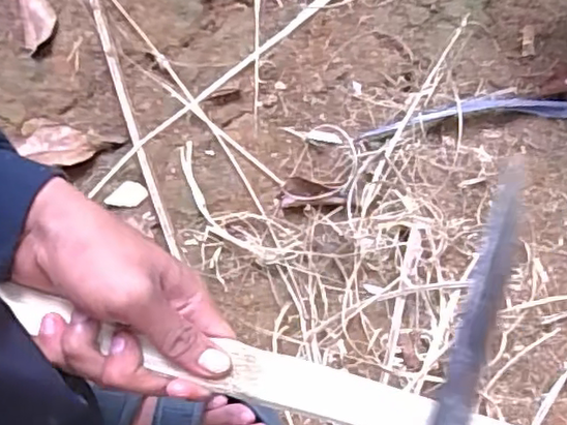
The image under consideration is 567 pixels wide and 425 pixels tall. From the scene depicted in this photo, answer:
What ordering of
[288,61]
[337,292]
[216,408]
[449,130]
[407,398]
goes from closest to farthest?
1. [407,398]
2. [216,408]
3. [337,292]
4. [449,130]
5. [288,61]

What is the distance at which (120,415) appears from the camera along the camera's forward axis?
44.7 centimetres

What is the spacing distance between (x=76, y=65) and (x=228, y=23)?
15.8cm

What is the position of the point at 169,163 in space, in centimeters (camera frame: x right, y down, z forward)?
(-10.5, -4.3, 63.9)

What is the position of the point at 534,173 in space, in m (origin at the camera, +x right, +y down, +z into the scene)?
(0.231, -0.036, 0.577)

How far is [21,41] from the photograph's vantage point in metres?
0.71

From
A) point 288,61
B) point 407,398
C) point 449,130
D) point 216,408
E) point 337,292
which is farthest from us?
point 288,61

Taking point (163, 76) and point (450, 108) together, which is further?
point (163, 76)

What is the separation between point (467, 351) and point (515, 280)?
0.786 feet

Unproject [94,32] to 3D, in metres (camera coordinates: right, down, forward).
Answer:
(-0.187, -0.177, 0.712)

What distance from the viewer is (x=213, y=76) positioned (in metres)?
0.68

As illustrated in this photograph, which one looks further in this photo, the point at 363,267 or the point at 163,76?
the point at 163,76

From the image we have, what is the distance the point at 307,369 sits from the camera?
1.146 ft

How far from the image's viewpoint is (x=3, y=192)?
34.5cm

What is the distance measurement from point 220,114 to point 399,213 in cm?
21.3

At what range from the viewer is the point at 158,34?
0.71m

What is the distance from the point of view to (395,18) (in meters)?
0.68

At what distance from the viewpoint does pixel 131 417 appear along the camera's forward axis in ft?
1.49

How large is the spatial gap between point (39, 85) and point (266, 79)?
0.22 m

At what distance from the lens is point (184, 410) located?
458mm

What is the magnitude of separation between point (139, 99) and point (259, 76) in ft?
0.40

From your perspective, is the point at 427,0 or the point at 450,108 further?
the point at 427,0
